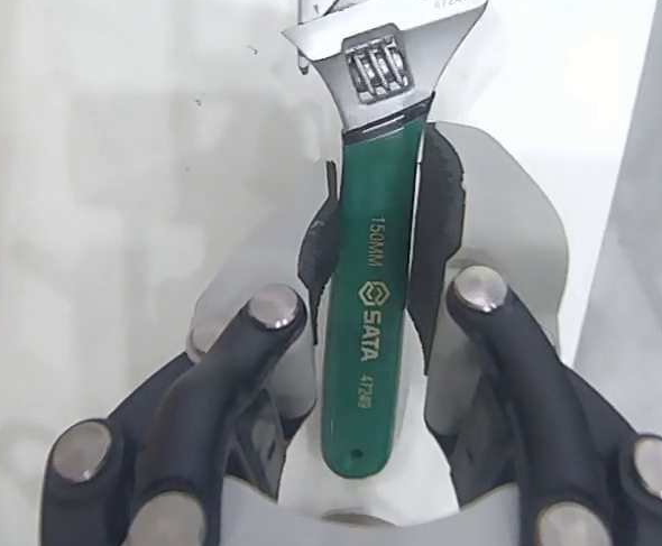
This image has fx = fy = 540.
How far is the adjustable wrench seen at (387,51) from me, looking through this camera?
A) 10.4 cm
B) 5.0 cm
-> A)
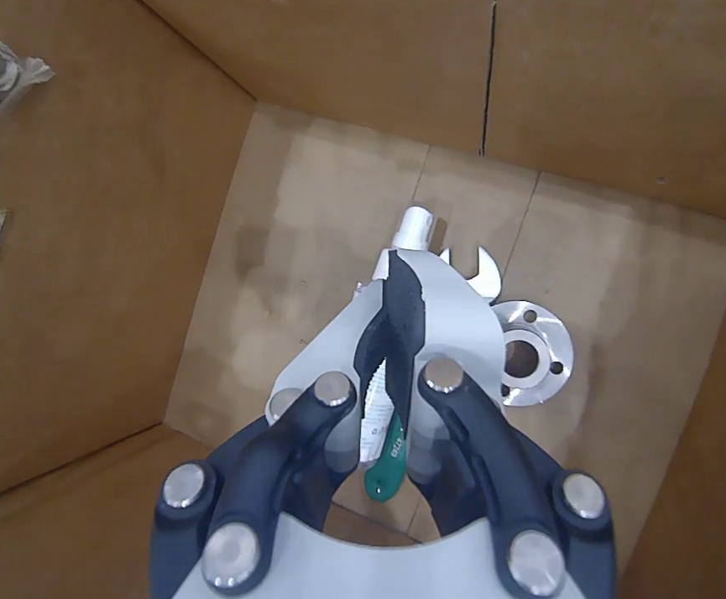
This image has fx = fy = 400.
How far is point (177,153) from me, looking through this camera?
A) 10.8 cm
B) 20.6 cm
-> B)
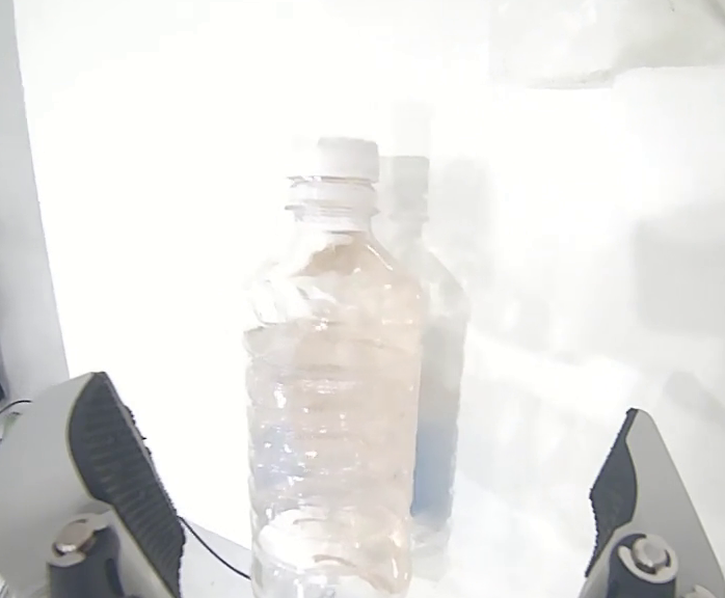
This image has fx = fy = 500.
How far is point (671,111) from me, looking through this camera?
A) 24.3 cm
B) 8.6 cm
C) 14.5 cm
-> C)
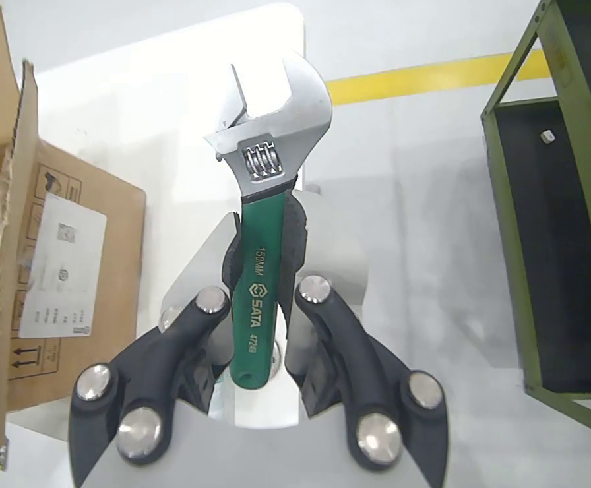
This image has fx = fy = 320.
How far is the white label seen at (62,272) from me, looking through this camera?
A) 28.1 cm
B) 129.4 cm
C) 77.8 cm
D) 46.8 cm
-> A)
